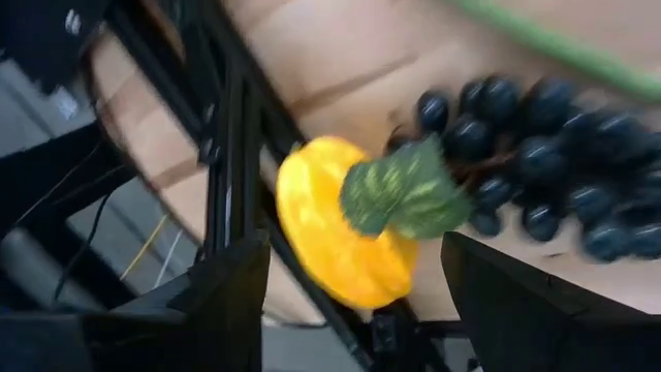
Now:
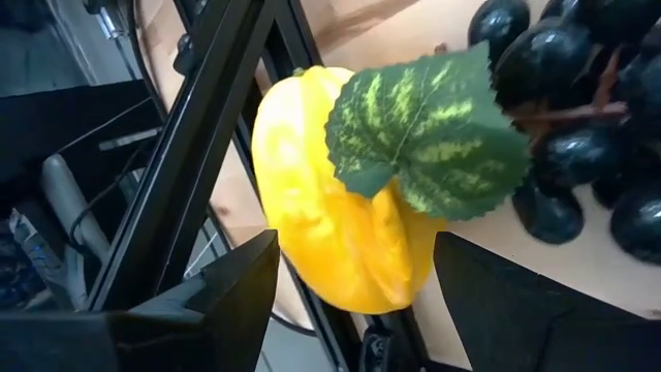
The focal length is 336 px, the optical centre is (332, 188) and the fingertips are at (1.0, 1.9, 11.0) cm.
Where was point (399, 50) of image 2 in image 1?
[360, 115]
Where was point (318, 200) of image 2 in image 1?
[335, 241]
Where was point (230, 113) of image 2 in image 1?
[252, 186]
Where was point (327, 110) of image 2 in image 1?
[336, 185]
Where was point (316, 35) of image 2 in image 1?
[291, 106]
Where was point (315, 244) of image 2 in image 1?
[339, 268]
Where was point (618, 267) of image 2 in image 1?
[528, 243]
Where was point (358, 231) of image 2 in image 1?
[370, 256]
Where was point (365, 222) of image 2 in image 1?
[375, 250]
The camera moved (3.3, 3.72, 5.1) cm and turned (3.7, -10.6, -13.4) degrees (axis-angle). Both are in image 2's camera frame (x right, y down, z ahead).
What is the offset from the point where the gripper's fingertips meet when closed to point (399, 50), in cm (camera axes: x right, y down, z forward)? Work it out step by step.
Same point in image 1: (360, 115)
Lens distortion: small
Without the rotation = (360, 115) rotated by (-3.7, 10.6, 13.4) degrees = (437, 151)
Disparity in y = 151 - 50 = 101 px
Pixels from centre = 151 - 188 = -37 px
Depth = (focal length × move down - pixels from centre × move ahead) / disparity = (336 × 3.72 - (-37) × 5.1) / 101 = (1249.92 - (-188.7)) / 101 = 1438.62 / 101 = 14.2 cm
Right of the camera = (x - centre x) × depth / focal length = (399 - 332) × 14.2 / 336 = 2.8 cm
Down from the camera = (y - centre y) × depth / focal length = (50 - 188) × 14.2 / 336 = -5.8 cm
Offset = (right, down, depth) - fingertips = (2.8, -5.8, 14.2) - (1.0, 1.9, 11.0) = (1.8, -7.7, 3.2) cm
Between the fingers? no
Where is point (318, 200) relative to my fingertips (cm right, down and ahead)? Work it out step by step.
Same point in image 1: (335, 241)
Lens distortion: small
Without the rotation = (335, 241) rotated by (-3.7, 10.6, 13.4) degrees = (382, 271)
Disparity in y = 271 - 200 = 71 px
Pixels from centre = 271 - 188 = 83 px
Depth = (focal length × move down - pixels from centre × move ahead) / disparity = (336 × 3.72 - 83 × 5.1) / 71 = (1249.92 - 423.3) / 71 = 826.62 / 71 = 11.6 cm
Right of the camera = (x - centre x) × depth / focal length = (318 - 332) × 11.6 / 336 = -0.5 cm
Down from the camera = (y - centre y) × depth / focal length = (200 - 188) × 11.6 / 336 = 0.4 cm
Offset = (right, down, depth) - fingertips = (-0.5, 0.4, 11.6) - (1.0, 1.9, 11.0) = (-1.5, -1.5, 0.6) cm
Between the fingers? maybe
